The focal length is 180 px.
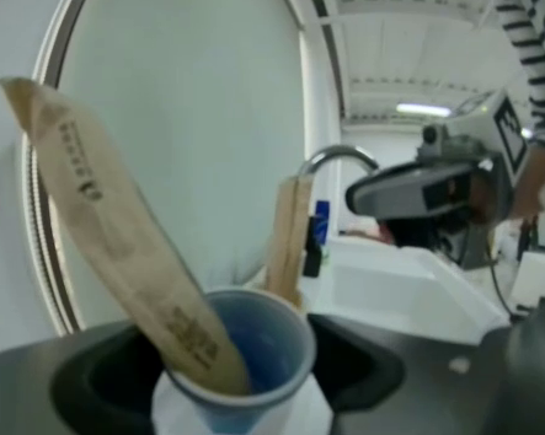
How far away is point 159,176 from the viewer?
273 mm

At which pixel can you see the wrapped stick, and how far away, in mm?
(116, 235), 42 mm

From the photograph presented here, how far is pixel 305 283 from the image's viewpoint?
385 mm

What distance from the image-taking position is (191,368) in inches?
2.11

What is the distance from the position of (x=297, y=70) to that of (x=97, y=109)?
58.90 inches

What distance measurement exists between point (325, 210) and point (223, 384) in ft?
2.024

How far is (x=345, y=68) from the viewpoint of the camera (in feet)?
6.845

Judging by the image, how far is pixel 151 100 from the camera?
0.790ft

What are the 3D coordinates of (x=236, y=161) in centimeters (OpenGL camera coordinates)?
(-10.1, 16.7, -52.7)

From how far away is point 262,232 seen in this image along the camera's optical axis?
0.743 m

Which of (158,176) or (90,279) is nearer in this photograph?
(90,279)

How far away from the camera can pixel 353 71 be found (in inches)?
93.67

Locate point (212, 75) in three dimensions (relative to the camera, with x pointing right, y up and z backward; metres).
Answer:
(-0.137, 0.366, -0.390)

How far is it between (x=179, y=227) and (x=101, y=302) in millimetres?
189

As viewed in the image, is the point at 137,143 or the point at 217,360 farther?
the point at 137,143

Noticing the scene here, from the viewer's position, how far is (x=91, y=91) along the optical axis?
14.4 centimetres

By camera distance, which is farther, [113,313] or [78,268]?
[113,313]

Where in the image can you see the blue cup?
(255, 350)

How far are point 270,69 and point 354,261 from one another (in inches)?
35.16
